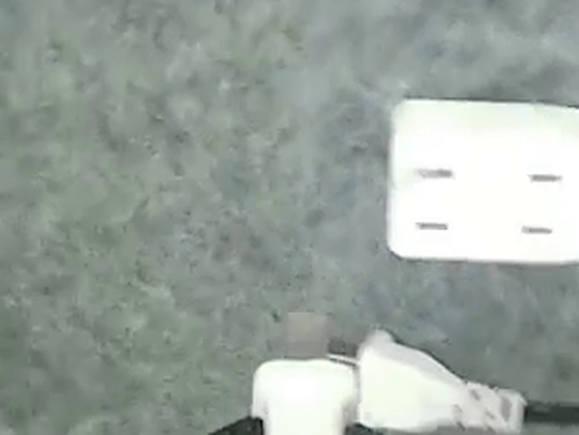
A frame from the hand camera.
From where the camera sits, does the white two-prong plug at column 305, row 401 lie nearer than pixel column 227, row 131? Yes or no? yes
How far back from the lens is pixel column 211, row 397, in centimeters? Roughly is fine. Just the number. 23
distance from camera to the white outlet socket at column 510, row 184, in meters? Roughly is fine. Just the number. 0.18
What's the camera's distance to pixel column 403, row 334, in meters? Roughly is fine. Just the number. 0.21
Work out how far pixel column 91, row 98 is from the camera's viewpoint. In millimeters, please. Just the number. 206
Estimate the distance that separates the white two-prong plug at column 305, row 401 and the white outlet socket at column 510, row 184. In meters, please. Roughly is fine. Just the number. 0.08
